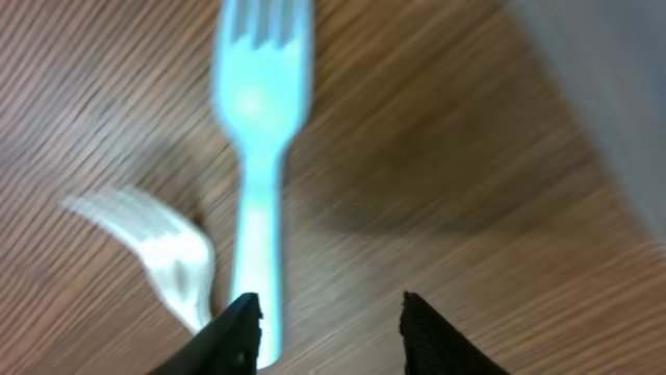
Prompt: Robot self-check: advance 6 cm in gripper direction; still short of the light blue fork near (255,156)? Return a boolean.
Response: False

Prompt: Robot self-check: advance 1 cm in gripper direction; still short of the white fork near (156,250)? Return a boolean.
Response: True

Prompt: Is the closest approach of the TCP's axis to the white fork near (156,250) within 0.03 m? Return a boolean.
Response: False

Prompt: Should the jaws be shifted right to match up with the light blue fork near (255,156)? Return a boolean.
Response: False

